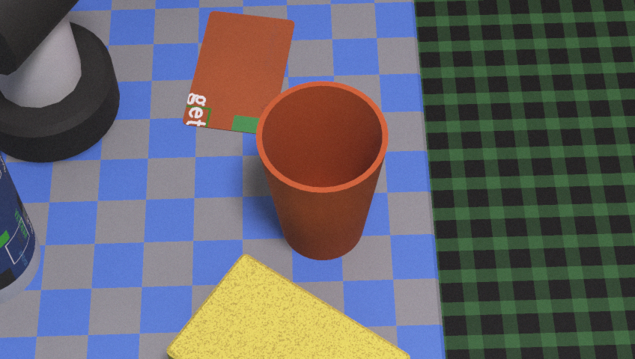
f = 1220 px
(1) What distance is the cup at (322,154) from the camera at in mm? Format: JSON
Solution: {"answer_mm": 669}
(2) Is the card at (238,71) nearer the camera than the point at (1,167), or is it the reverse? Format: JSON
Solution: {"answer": "point at (1,167)"}
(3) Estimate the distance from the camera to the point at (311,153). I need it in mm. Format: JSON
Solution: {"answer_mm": 667}
